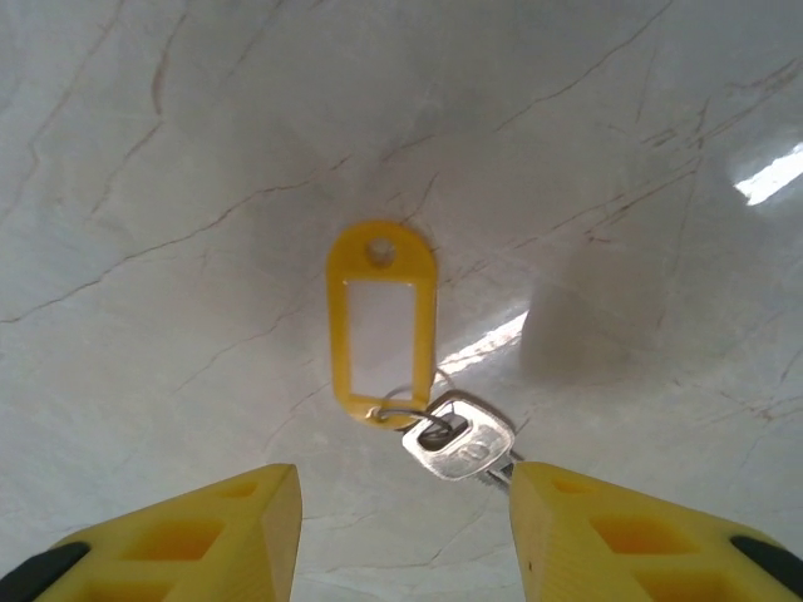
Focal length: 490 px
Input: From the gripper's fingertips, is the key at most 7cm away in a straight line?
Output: yes
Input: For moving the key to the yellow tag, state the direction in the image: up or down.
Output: up
